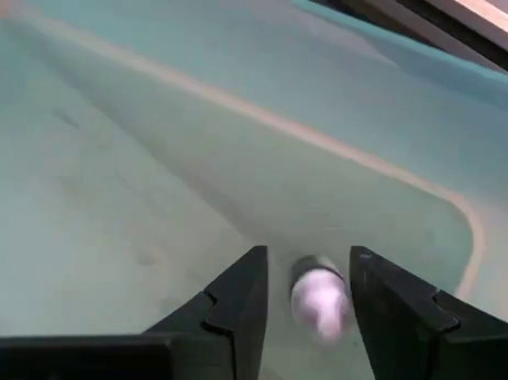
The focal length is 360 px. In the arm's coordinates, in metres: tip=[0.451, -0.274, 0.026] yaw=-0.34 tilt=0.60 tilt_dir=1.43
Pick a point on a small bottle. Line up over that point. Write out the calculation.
Small bottle: pixel (318, 289)
Going straight down, the gripper lands at: (312, 263)
Error right in the picture: about 0.002 m
Error up in the picture: about -0.010 m
Picture right, in the arm's axes = (cos(yaw), sin(yaw)) = (cos(-0.34), sin(-0.34)) = (0.943, -0.333)
Picture up, in the arm's axes = (-sin(yaw), cos(yaw)) = (0.333, 0.943)
Move = error right * picture right + error up * picture up = 0.002 * (0.943, -0.333) + (-0.010) * (0.333, 0.943) = (-0.001, -0.010) m
New position = tip + move = (0.451, -0.274) + (-0.001, -0.010) = (0.450, -0.284) m
Length of the move = sqrt((-0.001)^2 + (-0.010)^2) = 0.010 m
Already lined up (within 0.02 m)? 0.010 < 0.02, so yes
